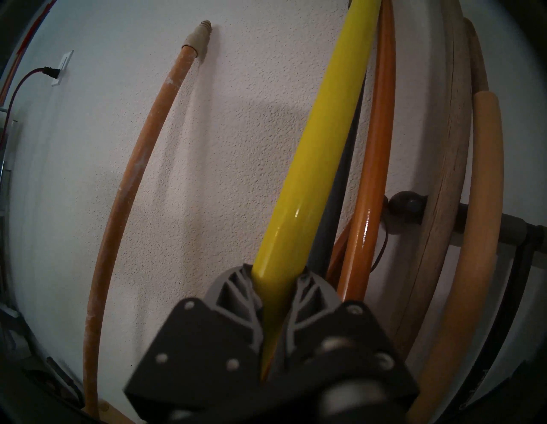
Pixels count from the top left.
In camera coordinates, the surface at 211,57 has a depth of 31.0 cm.
In camera coordinates, the surface at 340,210 has a depth of 19.5 cm.
In camera coordinates, the surface at 75,225 has a depth of 39.0 cm.
In camera coordinates, the surface at 94,266 has a depth of 37.4 cm.
In camera coordinates, the surface at 232,275 has a depth of 9.7 cm.
